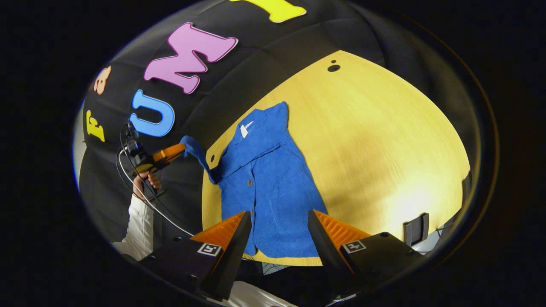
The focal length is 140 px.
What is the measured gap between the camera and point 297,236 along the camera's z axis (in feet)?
0.858

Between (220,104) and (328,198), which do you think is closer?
(328,198)

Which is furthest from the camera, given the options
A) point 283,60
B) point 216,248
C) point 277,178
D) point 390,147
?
point 283,60

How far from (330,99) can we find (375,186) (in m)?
0.303

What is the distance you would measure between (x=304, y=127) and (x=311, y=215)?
1.022 feet

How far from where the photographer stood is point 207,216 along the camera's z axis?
646mm

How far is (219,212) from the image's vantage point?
564 mm

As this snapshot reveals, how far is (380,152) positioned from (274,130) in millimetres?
336

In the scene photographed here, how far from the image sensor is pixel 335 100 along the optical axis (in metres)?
0.338

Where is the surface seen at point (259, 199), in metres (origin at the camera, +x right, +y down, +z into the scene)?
(-0.040, 0.144, 0.384)

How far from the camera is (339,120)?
1.023ft

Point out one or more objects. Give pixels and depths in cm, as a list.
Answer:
- pale yellow wooden table (384, 140): 21.4 cm

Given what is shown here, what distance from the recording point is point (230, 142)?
0.695 m

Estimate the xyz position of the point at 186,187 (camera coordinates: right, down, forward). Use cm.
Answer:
(-80.4, 32.5, 104.9)

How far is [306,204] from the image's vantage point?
0.930 ft

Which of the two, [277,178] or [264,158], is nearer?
[277,178]

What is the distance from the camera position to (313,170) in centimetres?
31.5

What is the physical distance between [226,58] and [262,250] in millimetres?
758
